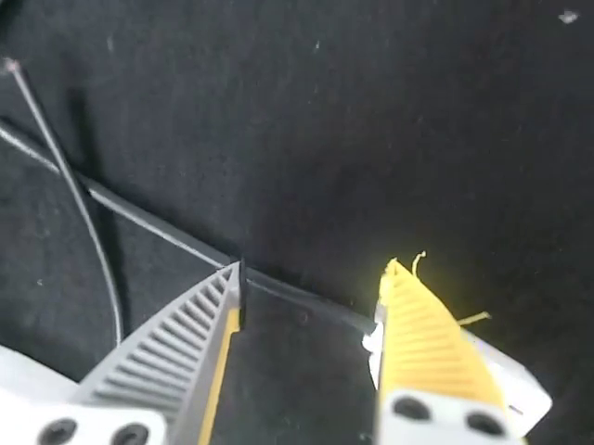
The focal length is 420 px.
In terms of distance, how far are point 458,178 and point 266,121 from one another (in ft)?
0.191

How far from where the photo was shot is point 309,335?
0.445ft

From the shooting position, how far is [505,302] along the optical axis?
134 mm

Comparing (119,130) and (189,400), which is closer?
(189,400)

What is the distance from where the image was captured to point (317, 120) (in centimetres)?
11.9

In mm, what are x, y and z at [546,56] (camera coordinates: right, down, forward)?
(71, -44, 116)

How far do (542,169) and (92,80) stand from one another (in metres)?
0.130

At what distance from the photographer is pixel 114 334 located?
0.133 meters

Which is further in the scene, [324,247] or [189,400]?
[324,247]

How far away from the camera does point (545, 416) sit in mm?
145

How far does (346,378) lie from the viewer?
14.0 centimetres

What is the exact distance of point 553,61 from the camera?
117 mm

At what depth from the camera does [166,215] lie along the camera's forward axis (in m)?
0.124

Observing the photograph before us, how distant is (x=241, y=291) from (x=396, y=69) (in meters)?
0.074

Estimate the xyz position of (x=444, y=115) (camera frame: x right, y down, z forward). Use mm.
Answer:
(45, -29, 120)

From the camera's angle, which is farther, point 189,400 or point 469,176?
point 469,176

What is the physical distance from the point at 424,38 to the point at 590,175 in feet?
0.211

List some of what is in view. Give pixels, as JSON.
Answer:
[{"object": "black cable", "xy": [157, 233]}]
